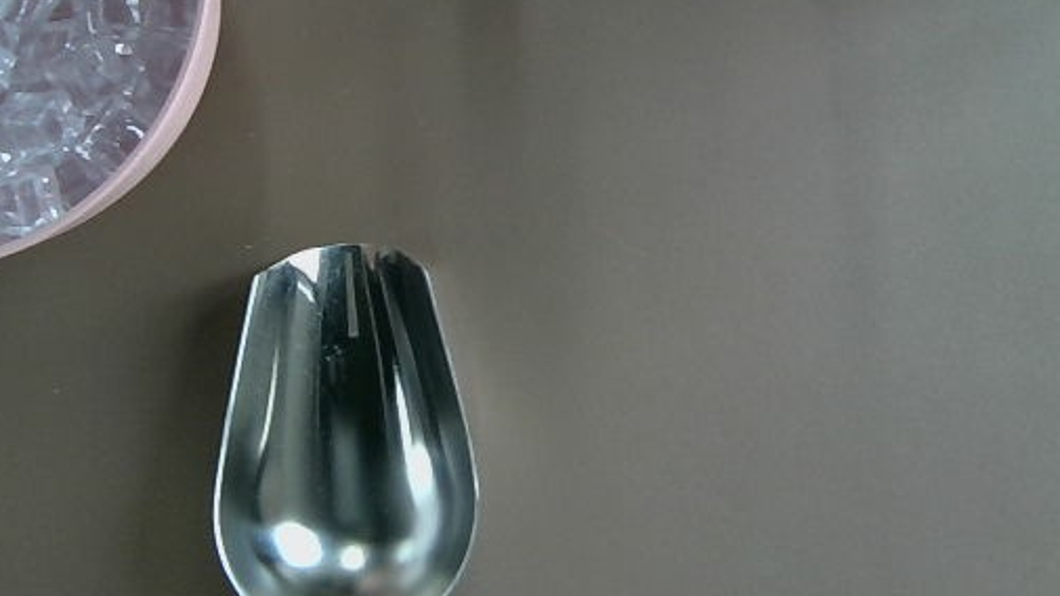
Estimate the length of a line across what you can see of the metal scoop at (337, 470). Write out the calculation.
Actual span ≈ 9.7 cm
Opposite edges: (217, 465), (475, 476)
Span in pixels = √((475 − 217)² + (476 − 465)²) = 258 px
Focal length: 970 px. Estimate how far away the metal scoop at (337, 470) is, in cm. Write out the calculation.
Distance = focal length × actual span ÷ span in pixels = 970 × 9.7 ÷ 258 = 36.5 cm
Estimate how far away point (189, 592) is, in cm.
39.2
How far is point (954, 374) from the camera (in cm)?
38.5
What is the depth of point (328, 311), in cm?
38.4
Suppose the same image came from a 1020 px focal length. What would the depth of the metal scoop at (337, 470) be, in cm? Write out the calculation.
Distance = focal length × actual span ÷ span in pixels = 1020 × 9.7 ÷ 258 = 38.3 cm
